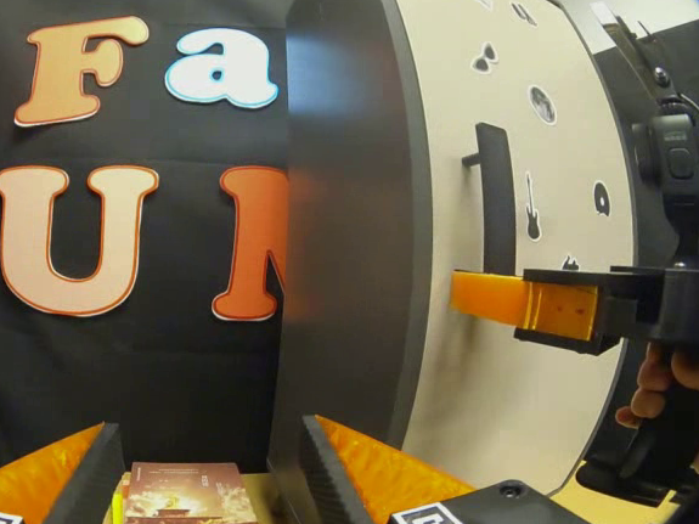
(1) Which is farther away in this picture, the spot at (35, 12) or the cabinet at pixel (354, 209)?
Options: the cabinet at pixel (354, 209) | the spot at (35, 12)
Solution: the spot at (35, 12)
(2) Work out how far the spot at (405, 417) is from the camera's viewpoint.
Options: 56.0 cm | 112.8 cm | 27.8 cm | 13.8 cm
Solution: 27.8 cm
(3) Length of the straight line joining the spot at (405, 417) and the cabinet at pixel (354, 209)?
Options: 7.8 cm | 12.9 cm | 21.4 cm | 35.6 cm
Solution: 21.4 cm
(4) The spot at (323, 72) or the spot at (292, 293): which one is farther away from the camera?
Options: the spot at (323, 72) | the spot at (292, 293)
Solution: the spot at (292, 293)
(5) I'm wondering how far the spot at (249, 351) is from the spot at (323, 72).
Options: 17.5 cm | 10.0 cm | 30.4 cm | 53.0 cm
Solution: 53.0 cm
(6) Determine whether the spot at (189, 207) is located at a distance greater than 90 cm from the camera.
Options: No | Yes
Solution: No
